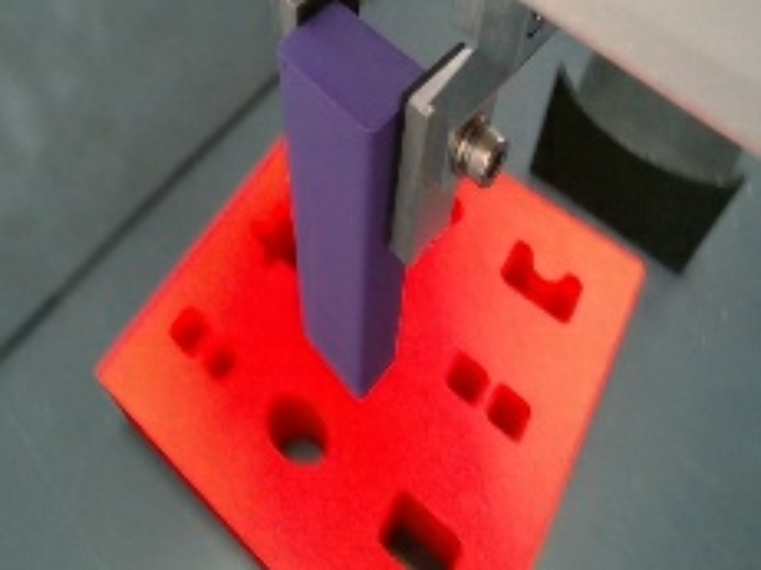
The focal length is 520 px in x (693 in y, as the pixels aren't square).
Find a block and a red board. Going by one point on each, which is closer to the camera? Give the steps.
Block: pixel (344, 87), depth ≈ 11.9 cm
Red board: pixel (413, 532), depth ≈ 28.4 cm
Compare the depths: 11.9 < 28.4
Closer: block
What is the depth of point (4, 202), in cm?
35.0
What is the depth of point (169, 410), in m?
0.28
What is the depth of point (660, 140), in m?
0.40
